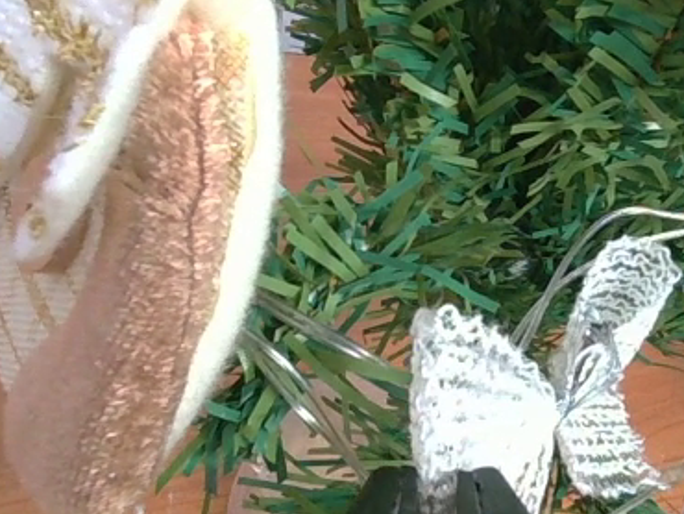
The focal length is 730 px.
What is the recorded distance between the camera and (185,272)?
7.5 cm

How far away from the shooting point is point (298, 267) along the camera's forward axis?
0.103 metres

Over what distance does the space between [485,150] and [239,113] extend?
0.079 metres

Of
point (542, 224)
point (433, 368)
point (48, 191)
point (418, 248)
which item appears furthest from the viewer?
point (542, 224)

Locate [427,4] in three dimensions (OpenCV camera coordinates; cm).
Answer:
(1.4, -4.0, 11.4)

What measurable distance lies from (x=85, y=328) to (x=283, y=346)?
3.2 centimetres

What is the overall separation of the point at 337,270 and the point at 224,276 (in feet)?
0.099

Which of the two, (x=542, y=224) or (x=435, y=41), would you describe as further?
(x=542, y=224)

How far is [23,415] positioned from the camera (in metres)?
0.084

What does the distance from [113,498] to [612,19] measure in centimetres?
9.9

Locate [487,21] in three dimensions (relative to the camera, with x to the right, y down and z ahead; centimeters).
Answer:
(2.6, -4.2, 12.5)

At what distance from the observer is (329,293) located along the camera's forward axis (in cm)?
10.8

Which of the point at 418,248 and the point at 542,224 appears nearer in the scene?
the point at 418,248

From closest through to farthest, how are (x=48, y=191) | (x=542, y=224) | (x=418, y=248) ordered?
1. (x=48, y=191)
2. (x=418, y=248)
3. (x=542, y=224)

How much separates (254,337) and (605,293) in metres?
0.067

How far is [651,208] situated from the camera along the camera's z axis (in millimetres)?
146

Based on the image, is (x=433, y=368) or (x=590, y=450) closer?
(x=433, y=368)

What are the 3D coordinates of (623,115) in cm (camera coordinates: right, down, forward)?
(5.4, -2.7, 13.3)

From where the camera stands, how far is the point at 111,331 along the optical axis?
0.075m

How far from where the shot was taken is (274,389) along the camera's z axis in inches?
4.01

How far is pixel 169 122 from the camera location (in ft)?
0.239

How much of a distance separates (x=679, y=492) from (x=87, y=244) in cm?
38.2

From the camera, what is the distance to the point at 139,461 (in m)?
0.079
